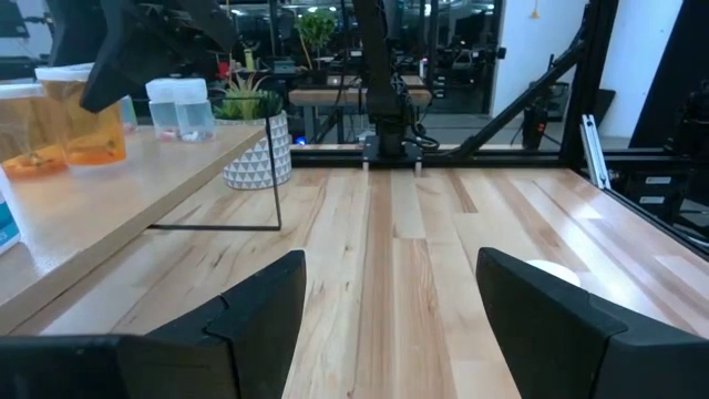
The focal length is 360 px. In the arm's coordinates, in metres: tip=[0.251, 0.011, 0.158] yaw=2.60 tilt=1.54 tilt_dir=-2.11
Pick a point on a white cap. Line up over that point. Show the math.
White cap: pixel (72, 72)
Spot straight below the gripper: below the picture
Gap right in the picture ≈ -0.213 m
Gap up in the picture ≈ 0.170 m
Picture right, in the arm's axes = (cos(yaw), sin(yaw)) = (cos(2.60), sin(2.60)) = (-0.857, 0.516)
Picture up, in the arm's axes = (-sin(yaw), cos(yaw)) = (-0.516, -0.857)
Move = gap right × picture right + gap up × picture up = -0.213 × (-0.857, 0.516) + 0.170 × (-0.516, -0.857) = (0.095, -0.256) m
Target = tip + move = (0.251, 0.011) + (0.095, -0.256) = (0.346, -0.245) m
Distance to move = √(0.095² + (-0.256)²) = 0.273 m
Lined up already (within 0.02 m)? 0.273 ≥ 0.02, so no
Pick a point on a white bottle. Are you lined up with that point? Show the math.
White bottle: pixel (195, 118)
Spot straight below the gripper: below the picture
Gap right in the picture ≈ -0.180 m
Gap up in the picture ≈ 0.280 m
Picture right, in the arm's axes = (cos(yaw), sin(yaw)) = (cos(2.60), sin(2.60)) = (-0.857, 0.516)
Picture up, in the arm's axes = (-sin(yaw), cos(yaw)) = (-0.516, -0.857)
Move = gap right × picture right + gap up × picture up = -0.180 × (-0.857, 0.516) + 0.280 × (-0.516, -0.857) = (0.010, -0.333) m
Target = tip + move = (0.251, 0.011) + (0.010, -0.333) = (0.261, -0.322) m
Distance to move = √(0.010² + (-0.333)²) = 0.333 m
Lined up (within 0.02 m)? 0.333 ≥ 0.02, so no
